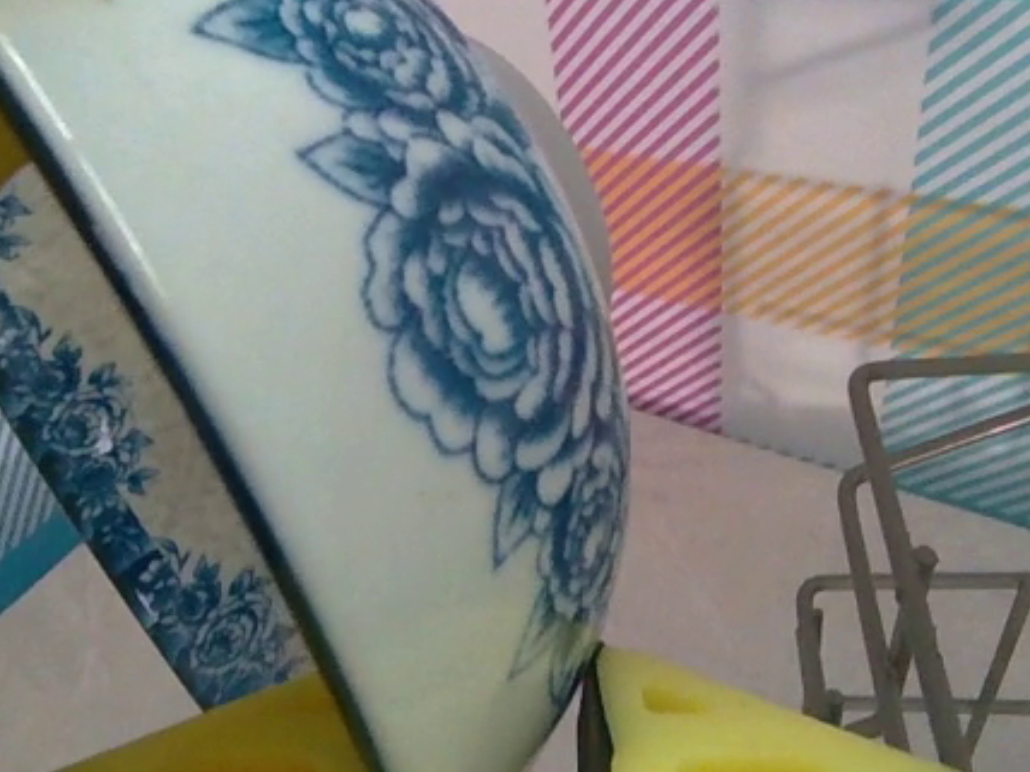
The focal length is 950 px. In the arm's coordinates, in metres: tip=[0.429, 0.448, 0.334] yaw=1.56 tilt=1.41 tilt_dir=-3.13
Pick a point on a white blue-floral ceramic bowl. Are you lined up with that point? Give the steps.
White blue-floral ceramic bowl: at (321, 212)
Spot straight below the gripper: (499, 698)
Offset right in the image ≈ -0.001 m
Offset up in the image ≈ -0.009 m, ignoring height (the point only appears above the landing spot because of the viewpoint)
Image right, in the arm's axes = (cos(yaw), sin(yaw)) = (cos(1.56), sin(1.56)) = (0.011, 1.000)
Image up, in the arm's axes = (-sin(yaw), cos(yaw)) = (-1.000, 0.011)
Move = offset right × image right + offset up × image up = -0.001 × (0.011, 1.000) + (-0.009) × (-1.000, 0.011) = (0.009, -0.001) m
New position = tip + move = (0.429, 0.448) + (0.009, -0.001) = (0.438, 0.447) m
Length of the move = √(0.009² + (-0.001)²) = 0.009 m
Lined up (within 0.02 m)? 0.009 < 0.02, so yes
